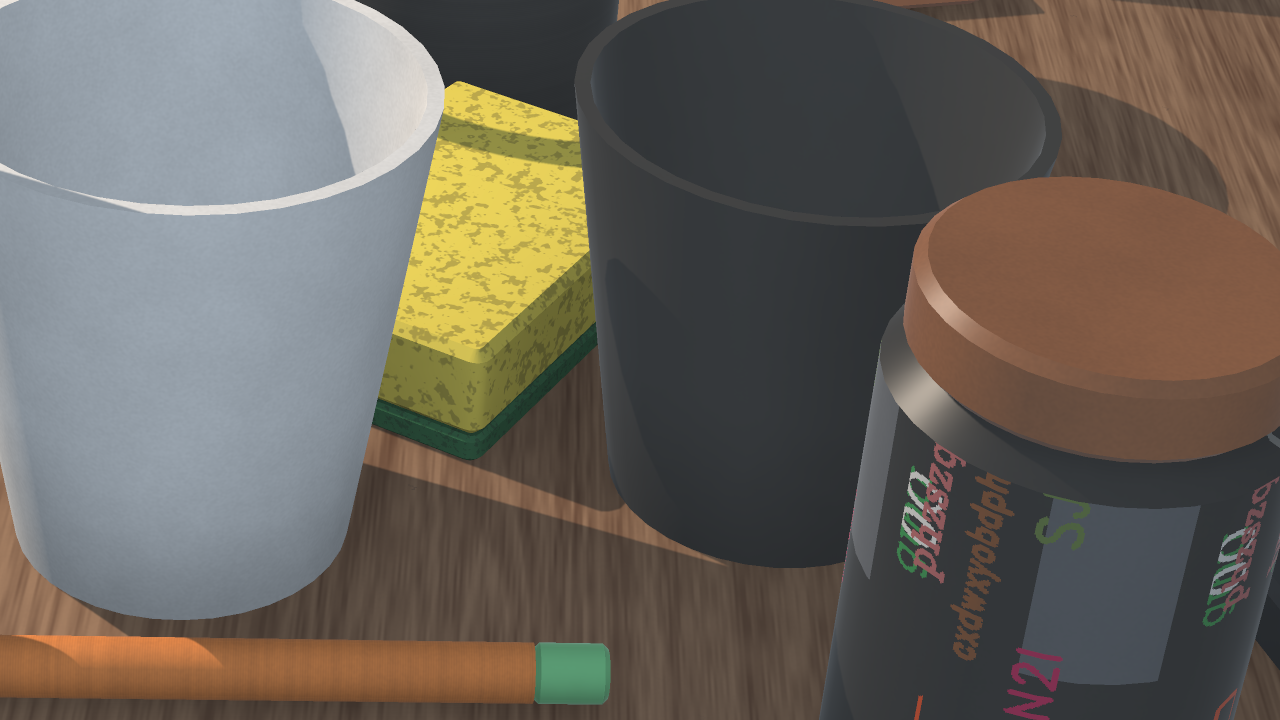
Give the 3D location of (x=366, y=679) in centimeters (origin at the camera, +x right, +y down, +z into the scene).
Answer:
(-4.8, 5.6, 51.2)

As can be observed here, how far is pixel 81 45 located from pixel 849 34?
15.1 cm

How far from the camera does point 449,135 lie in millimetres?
639

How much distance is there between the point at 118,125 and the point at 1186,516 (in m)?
0.22

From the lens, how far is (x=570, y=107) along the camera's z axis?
0.69 metres

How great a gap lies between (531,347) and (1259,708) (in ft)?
0.52

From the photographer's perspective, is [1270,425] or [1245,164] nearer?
[1270,425]

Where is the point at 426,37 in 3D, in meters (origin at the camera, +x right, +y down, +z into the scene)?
(-0.049, -0.074, 0.669)

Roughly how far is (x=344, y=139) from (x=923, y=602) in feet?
0.50

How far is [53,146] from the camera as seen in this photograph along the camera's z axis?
1.783 feet

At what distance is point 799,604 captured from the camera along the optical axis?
55.4 centimetres

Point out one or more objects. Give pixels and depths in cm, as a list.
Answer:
- cup [760,290]: 51.7 cm

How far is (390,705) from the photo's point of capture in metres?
0.52

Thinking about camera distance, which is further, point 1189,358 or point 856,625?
point 856,625

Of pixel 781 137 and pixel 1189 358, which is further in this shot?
pixel 781 137

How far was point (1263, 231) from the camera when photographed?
69.0 centimetres

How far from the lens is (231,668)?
1.671 ft

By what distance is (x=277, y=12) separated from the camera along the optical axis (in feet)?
1.78
